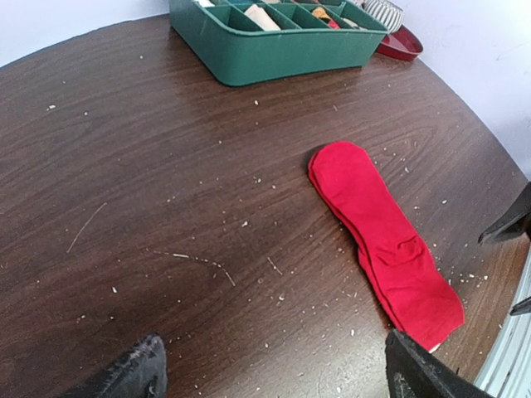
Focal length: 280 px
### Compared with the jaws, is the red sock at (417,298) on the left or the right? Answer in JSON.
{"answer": "right"}

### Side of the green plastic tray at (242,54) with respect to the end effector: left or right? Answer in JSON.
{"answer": "left"}

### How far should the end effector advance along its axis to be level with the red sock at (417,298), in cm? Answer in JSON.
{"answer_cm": 11.1}

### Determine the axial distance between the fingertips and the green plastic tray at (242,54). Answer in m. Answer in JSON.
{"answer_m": 0.253}

